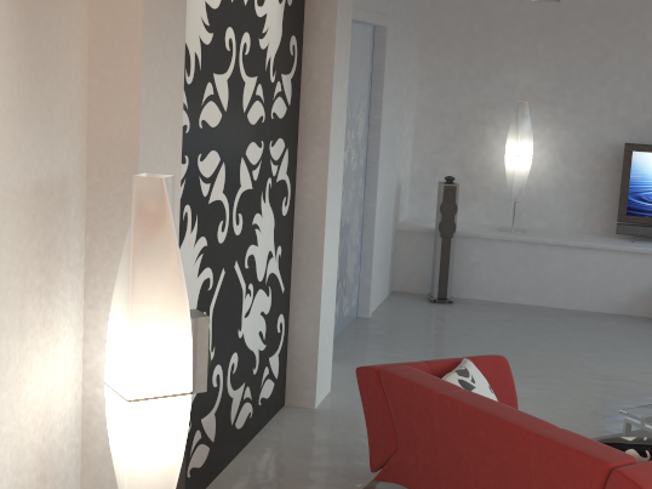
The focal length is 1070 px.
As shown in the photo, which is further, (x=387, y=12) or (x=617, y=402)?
(x=387, y=12)

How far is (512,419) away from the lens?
452cm

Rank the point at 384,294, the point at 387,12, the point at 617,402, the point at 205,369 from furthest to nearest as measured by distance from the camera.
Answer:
the point at 384,294, the point at 387,12, the point at 617,402, the point at 205,369

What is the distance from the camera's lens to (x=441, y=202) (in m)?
9.81

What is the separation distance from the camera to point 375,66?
892cm

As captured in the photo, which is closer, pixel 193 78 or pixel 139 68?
pixel 139 68

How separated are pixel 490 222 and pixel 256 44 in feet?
18.1

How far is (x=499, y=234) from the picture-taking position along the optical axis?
32.9 ft

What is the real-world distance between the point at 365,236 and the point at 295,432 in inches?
121

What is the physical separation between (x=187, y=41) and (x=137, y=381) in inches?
68.7

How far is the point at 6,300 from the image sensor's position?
3447 mm

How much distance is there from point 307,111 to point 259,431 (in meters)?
1.94

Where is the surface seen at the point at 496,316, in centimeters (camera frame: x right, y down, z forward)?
(153, 64, 958)

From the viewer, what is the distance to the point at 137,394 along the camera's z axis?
3.56 m

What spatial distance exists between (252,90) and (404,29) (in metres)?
4.35

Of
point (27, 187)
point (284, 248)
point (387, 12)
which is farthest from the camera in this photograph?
point (387, 12)

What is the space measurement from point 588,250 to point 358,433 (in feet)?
14.0

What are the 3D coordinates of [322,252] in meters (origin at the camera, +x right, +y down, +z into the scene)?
(-0.02, 0.05, 6.65)

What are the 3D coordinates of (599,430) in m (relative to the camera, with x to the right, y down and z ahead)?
(1.72, 1.16, 6.67)

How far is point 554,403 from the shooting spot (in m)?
7.16

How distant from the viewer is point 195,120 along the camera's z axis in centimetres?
488

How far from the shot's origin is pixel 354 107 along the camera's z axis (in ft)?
27.6

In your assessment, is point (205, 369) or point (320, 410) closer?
point (205, 369)
